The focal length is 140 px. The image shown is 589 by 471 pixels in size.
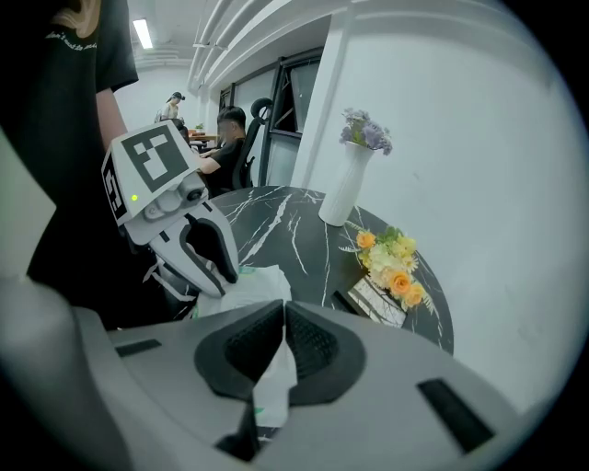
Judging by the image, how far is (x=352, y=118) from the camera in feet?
0.846

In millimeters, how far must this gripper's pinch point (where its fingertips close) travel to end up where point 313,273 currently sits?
173

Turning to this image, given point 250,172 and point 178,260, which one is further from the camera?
point 250,172

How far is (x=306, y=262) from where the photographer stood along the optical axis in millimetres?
287

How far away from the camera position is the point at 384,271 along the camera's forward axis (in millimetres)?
227

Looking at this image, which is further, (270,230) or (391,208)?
(391,208)

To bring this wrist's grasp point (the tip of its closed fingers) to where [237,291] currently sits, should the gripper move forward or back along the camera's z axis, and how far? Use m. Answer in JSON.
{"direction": "forward", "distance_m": 0.056}

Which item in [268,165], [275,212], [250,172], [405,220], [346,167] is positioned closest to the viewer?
[346,167]

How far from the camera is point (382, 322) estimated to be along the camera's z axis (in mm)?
194

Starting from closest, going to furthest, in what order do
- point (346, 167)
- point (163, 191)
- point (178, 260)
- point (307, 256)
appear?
point (163, 191), point (178, 260), point (307, 256), point (346, 167)

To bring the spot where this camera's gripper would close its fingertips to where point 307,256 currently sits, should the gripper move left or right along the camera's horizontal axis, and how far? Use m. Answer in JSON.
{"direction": "right", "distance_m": 0.048}

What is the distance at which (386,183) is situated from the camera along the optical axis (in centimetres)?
50.8

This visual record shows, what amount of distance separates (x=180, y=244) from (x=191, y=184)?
64mm

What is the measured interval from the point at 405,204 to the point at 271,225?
21.48 inches

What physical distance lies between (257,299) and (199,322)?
100 millimetres

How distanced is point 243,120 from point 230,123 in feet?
0.334

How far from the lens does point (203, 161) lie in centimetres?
78.1

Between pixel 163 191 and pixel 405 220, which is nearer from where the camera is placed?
pixel 163 191

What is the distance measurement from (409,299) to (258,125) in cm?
113.9

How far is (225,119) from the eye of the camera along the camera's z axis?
768mm

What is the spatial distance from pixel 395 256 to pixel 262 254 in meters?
0.263

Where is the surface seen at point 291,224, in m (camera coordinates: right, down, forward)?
(0.005, -0.029, 0.382)

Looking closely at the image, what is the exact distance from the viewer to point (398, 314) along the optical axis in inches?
8.26

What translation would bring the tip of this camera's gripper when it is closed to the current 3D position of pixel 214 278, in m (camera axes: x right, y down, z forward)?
(-0.080, -0.001, 0.041)

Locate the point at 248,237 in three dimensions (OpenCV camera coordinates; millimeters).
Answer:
(-92, 8, 307)

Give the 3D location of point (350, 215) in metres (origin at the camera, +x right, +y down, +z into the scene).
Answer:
(0.235, -0.072, 0.507)

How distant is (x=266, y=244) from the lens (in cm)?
30.4
